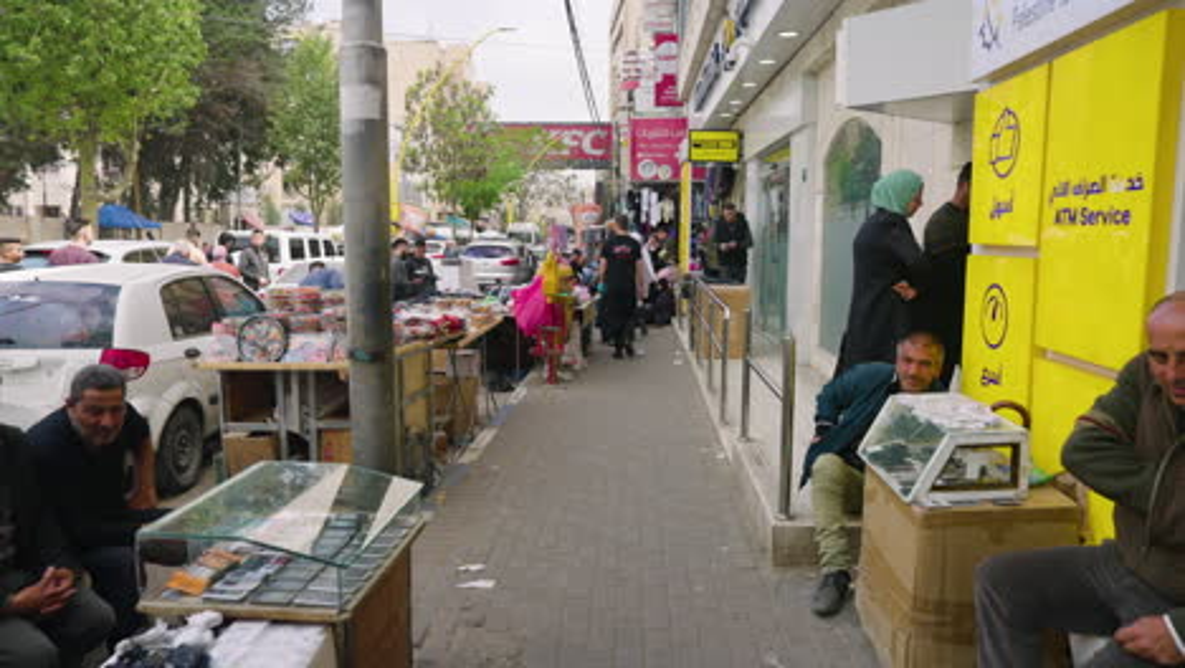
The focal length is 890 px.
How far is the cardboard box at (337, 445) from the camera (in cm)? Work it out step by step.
Edges: (335, 427), (335, 462)
True size ≈ 23.5 cm
Apparent size = 462 - 427 = 35 px
Depth = focal length · true size / apparent size = 890 · 23.5 / 35 = 597.6 cm
